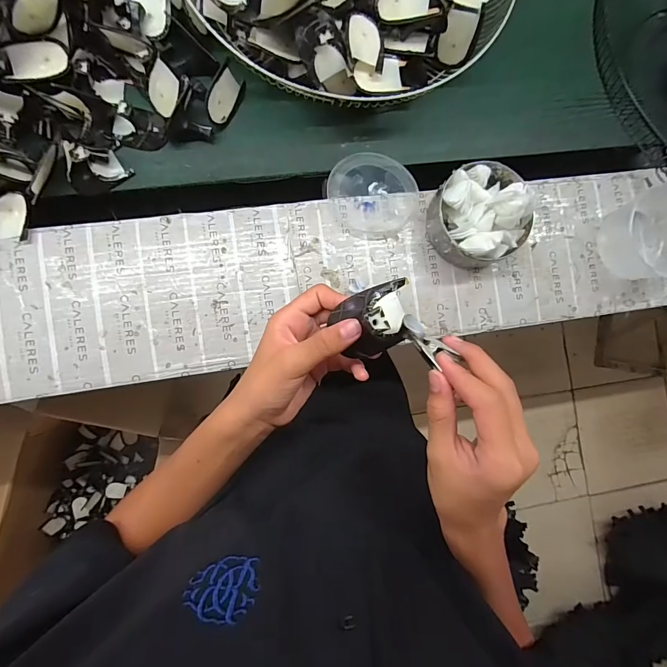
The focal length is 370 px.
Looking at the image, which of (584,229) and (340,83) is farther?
(584,229)

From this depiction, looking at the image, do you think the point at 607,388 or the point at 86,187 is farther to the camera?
the point at 607,388

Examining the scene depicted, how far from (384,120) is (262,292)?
301 millimetres

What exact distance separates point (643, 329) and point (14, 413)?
2063 millimetres

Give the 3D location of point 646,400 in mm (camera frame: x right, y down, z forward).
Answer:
(1267, 270, 1510)

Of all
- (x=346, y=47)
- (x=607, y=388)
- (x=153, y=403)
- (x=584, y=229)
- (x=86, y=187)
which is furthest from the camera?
(x=607, y=388)

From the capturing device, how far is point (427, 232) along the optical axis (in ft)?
1.61

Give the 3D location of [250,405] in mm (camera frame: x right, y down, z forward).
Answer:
(-67, 58, 302)

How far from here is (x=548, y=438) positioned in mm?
1432

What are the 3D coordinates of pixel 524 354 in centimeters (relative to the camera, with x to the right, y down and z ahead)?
(72.9, 7.9, 142.5)

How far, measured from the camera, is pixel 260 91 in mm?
503

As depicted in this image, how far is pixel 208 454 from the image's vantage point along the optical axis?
326 mm

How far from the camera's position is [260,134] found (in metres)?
0.50

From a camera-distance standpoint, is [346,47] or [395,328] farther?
[346,47]

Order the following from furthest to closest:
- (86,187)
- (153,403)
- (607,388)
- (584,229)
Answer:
(607,388), (153,403), (584,229), (86,187)

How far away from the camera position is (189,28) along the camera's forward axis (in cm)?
47.5

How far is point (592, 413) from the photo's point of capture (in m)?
1.45

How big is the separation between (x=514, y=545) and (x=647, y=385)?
87.9 centimetres

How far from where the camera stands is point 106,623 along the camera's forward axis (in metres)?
0.21

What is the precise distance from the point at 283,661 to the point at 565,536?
1662mm

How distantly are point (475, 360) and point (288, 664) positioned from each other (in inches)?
7.94

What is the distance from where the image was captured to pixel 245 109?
0.50 metres

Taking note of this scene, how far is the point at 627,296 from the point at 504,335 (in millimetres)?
938
